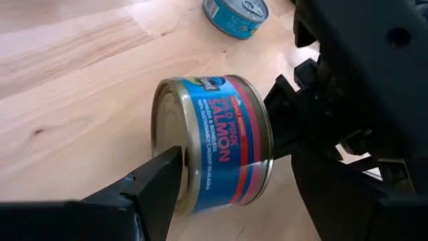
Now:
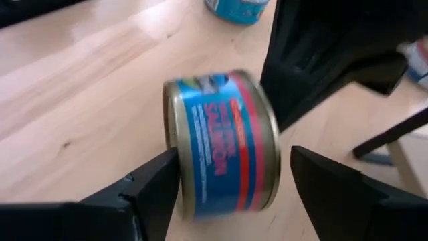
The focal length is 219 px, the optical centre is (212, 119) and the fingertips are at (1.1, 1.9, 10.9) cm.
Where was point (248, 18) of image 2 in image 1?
[243, 33]
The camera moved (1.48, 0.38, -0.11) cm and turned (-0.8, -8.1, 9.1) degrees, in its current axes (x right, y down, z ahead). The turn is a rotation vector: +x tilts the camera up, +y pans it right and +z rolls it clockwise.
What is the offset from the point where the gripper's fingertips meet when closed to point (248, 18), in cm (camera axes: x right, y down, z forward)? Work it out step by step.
Same point in image 1: (243, 33)
Lens distortion: small, but the parallax is too slight for a reliable depth
Depth by eye ≈ 27.6 cm
Right of the camera = (x − centre x) × depth / focal length = (248 − 212) × 27.6 / 219 = 4.5 cm
Down from the camera = (y − centre y) × depth / focal length = (18 − 119) × 27.6 / 219 = -12.7 cm
From the fingertips = (right, down, depth) − fingertips = (4.5, -12.7, 27.6) − (1.1, 1.9, 10.9) = (3.4, -14.6, 16.7) cm
Between the fingers? no
